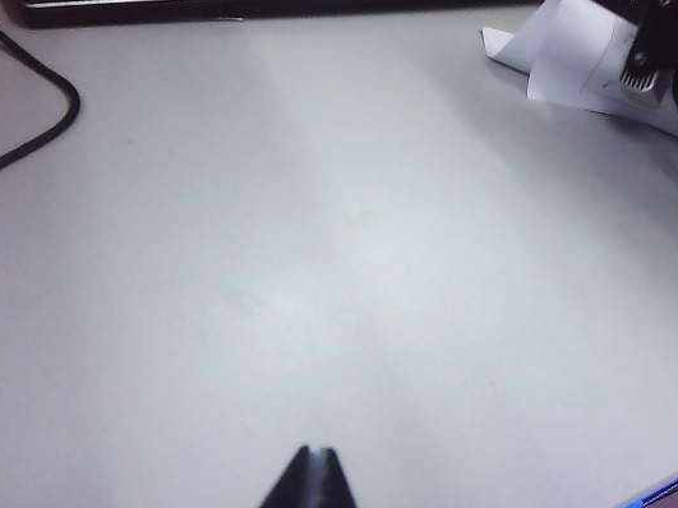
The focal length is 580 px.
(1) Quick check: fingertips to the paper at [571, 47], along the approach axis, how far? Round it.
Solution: 32 centimeters along the approach axis.
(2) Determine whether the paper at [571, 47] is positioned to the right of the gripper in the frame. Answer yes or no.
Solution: Yes.
